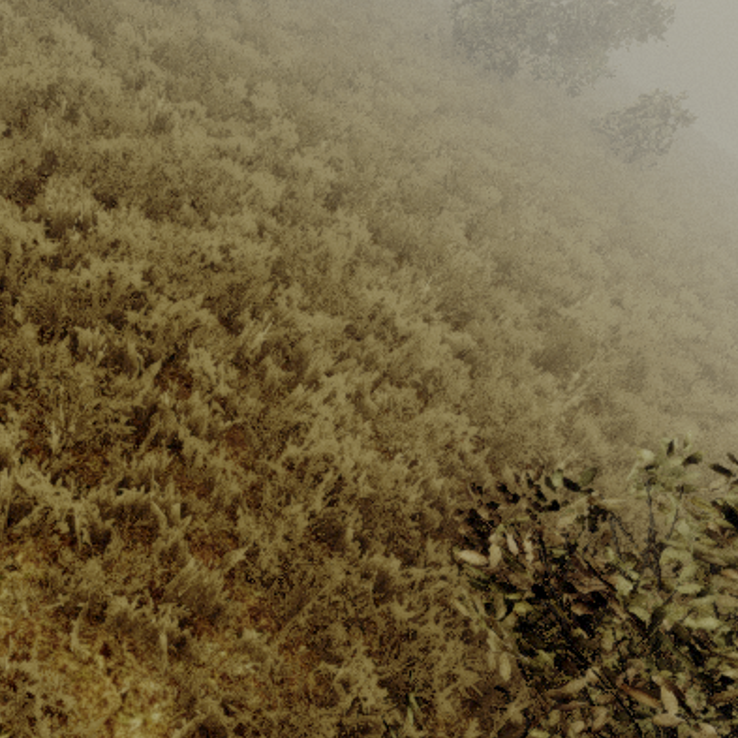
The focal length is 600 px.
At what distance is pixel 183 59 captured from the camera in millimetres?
8886

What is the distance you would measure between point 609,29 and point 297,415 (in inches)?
982

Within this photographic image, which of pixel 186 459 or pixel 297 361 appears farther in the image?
pixel 297 361

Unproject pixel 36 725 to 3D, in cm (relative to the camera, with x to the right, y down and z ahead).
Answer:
(-148, 159, 244)

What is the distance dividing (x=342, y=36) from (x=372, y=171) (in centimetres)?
729

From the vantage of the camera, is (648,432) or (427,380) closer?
(427,380)

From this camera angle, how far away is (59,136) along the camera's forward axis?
19.1ft

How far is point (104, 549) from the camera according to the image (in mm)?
3490

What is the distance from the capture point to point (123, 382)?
13.4ft

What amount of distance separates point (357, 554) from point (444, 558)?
0.60 meters

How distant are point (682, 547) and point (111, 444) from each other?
141 inches

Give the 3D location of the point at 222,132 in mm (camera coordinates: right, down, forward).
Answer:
(-2006, -3163, 8093)

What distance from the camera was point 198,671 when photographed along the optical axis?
2991 mm

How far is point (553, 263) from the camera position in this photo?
9154mm

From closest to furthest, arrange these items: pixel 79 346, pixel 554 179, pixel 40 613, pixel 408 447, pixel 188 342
pixel 40 613
pixel 79 346
pixel 188 342
pixel 408 447
pixel 554 179

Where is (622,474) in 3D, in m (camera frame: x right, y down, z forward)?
(2.51, 1.08, 6.34)

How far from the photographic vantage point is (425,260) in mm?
8052

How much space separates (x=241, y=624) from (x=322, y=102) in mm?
8907

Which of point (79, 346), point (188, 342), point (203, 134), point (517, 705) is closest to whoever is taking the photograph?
point (517, 705)

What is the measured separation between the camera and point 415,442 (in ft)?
16.7

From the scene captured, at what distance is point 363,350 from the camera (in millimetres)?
6097

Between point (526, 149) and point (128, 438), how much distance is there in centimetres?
1358
